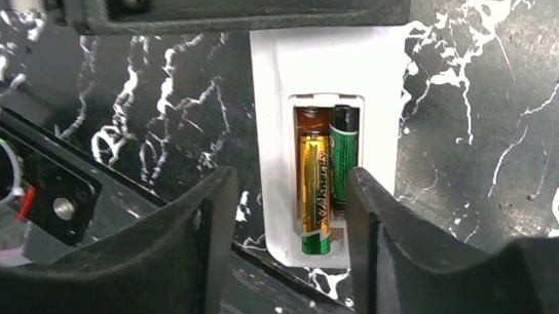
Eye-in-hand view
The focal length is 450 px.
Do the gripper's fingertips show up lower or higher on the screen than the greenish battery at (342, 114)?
Lower.
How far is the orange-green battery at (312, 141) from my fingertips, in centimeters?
Roughly 1.5 cm.
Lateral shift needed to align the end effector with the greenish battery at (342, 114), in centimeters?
1.8 cm to the right.
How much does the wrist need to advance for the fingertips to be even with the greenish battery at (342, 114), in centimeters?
Roughly 1.1 cm.
